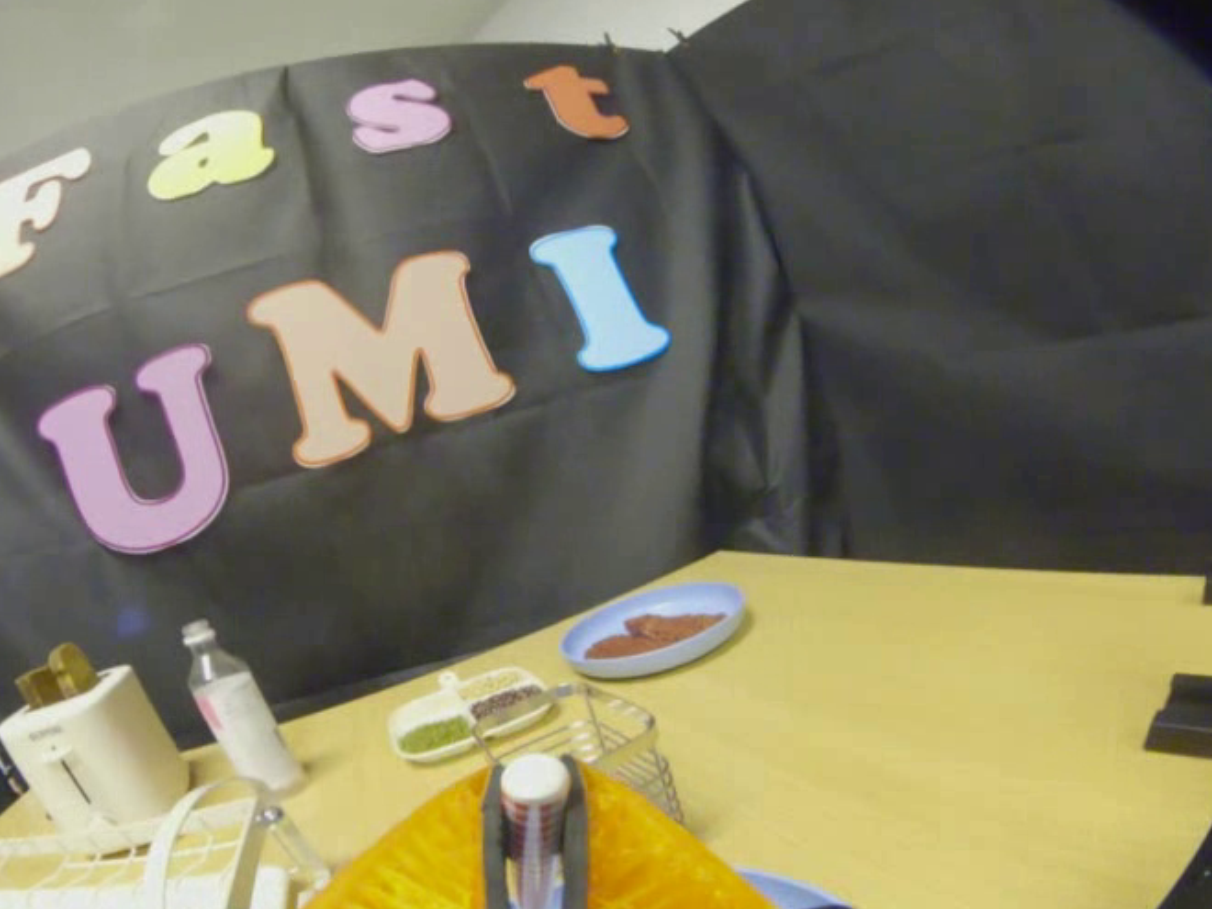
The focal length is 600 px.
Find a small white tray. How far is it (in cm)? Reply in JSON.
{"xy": [443, 702], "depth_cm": 62.1}
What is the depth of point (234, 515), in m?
0.830
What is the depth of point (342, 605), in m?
0.893
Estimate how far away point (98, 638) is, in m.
0.760
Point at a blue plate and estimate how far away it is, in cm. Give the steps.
Pixel: (704, 597)
Opposite edges: (567, 660), (744, 601)
Size in the image = √((744 − 567)² + (660 − 601)²) = 187 px
True size ≈ 21.1 cm
Distance = focal length × true size ÷ size in the image = 600 × 21.1 ÷ 187 = 67.7 cm
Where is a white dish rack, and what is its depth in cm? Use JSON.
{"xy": [109, 900], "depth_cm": 28.8}
